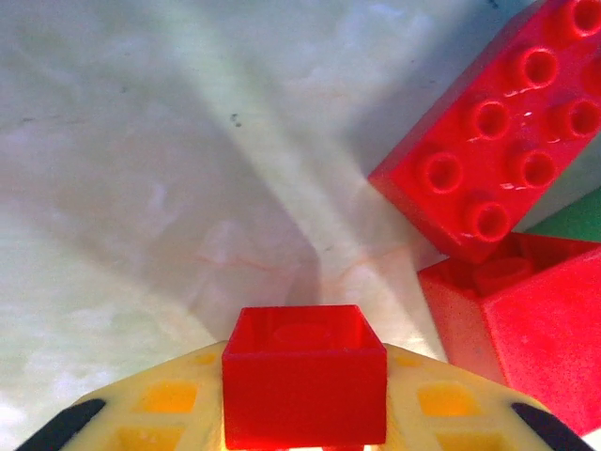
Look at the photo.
Q: What's the depth of the small red plastic brick at (303, 376) in this frame?
A: about 67 mm
Q: Estimate depth: the point at (161, 289).
A: about 98 mm
Q: distance camera the point at (361, 151)
A: about 101 mm
Q: How much distance separates the camera from the point at (289, 298)?
A: about 102 mm
Q: How far back from the lens is the point at (6, 106)?
A: about 91 mm
Q: Which lies at a shorter distance from the camera: the point at (577, 333) or the point at (495, 40)?
A: the point at (577, 333)
Q: what depth is the point at (50, 65) at
A: about 91 mm
Q: The point at (6, 106) to the small red plastic brick at (303, 376), how far?
A: about 96 mm
